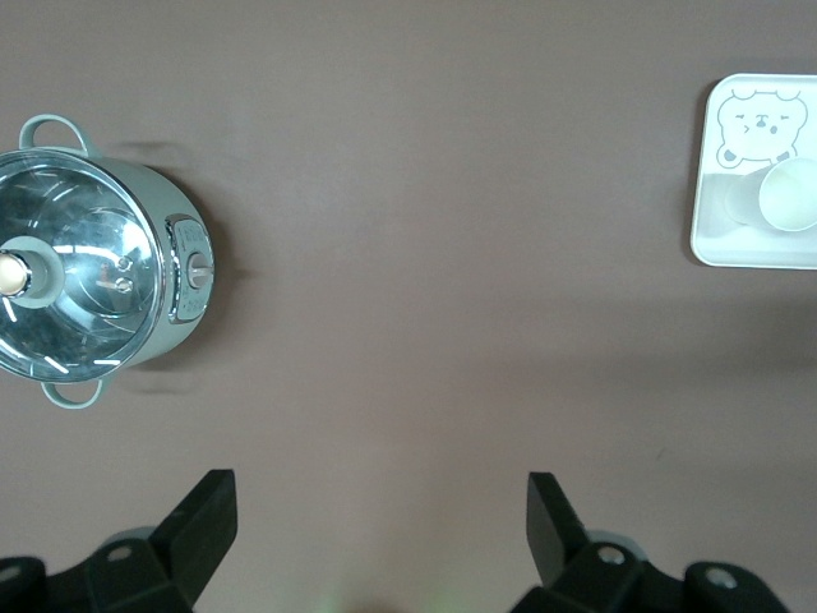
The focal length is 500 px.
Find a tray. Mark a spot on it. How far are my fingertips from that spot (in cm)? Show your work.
Where the fingertips would meet: pixel (381, 499), depth ≈ 16.4 cm
Tray: pixel (766, 244), depth ≈ 59.6 cm
Forward = object depth - fingertip depth = 59.6 - 16.4 = 43.2 cm
Right of the fingertips ≈ 44.1 cm
Down from the fingertips ≈ -14.4 cm
Straight-line distance = sqrt(forward^2 + right^2 + down^2) = sqrt(43.2^2 + 44.1^2 + (-14.4)^2) = 63.4 cm
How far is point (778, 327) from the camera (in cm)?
62.0
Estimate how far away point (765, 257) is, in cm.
59.9
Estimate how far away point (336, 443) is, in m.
0.669
